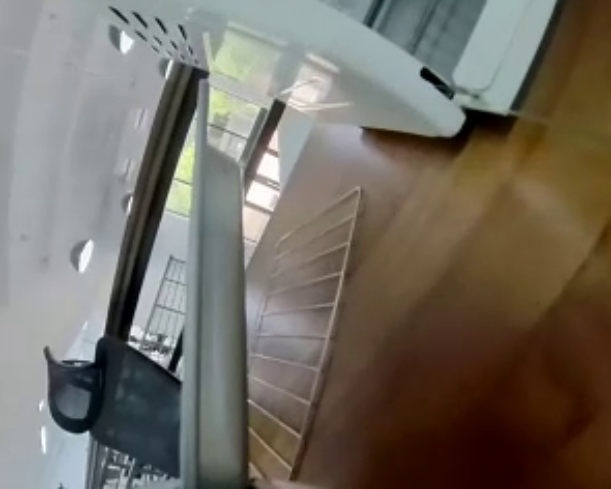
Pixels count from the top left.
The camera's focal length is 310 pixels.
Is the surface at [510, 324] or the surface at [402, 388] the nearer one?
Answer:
The surface at [510, 324].
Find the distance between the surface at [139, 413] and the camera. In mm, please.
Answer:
The depth is 655 mm.
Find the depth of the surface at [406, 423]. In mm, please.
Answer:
About 166 mm from the camera.
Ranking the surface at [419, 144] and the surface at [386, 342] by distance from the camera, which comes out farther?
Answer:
The farther one is the surface at [419, 144].
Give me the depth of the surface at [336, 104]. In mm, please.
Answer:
The camera is 272 mm from the surface at [336, 104].
